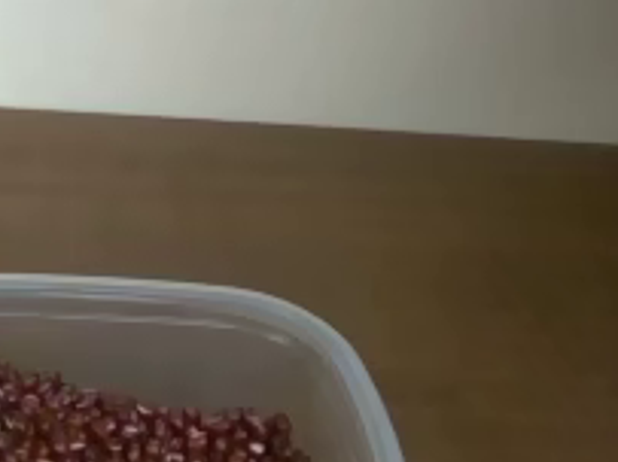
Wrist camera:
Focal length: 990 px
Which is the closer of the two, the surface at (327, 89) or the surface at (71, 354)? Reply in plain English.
From the camera's viewpoint, the closer of the surface at (327, 89) and the surface at (71, 354) is the surface at (71, 354).
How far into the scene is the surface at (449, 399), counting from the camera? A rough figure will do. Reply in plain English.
The depth of the surface at (449, 399) is 44 centimetres.
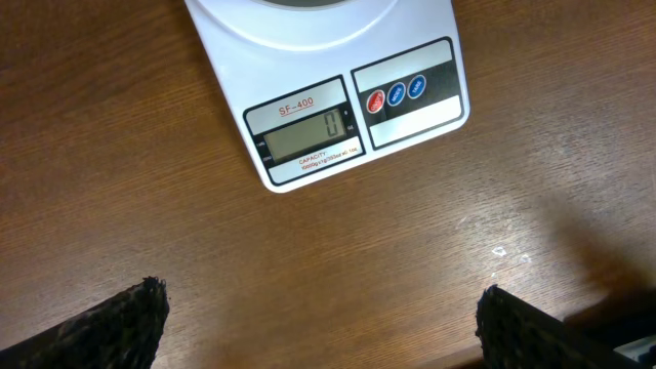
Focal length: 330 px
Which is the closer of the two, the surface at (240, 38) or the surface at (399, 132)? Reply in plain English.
From the camera's viewpoint, the closer of the surface at (240, 38) and the surface at (399, 132) is the surface at (240, 38).
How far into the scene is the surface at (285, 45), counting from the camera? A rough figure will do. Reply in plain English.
The depth of the surface at (285, 45) is 20 centimetres.
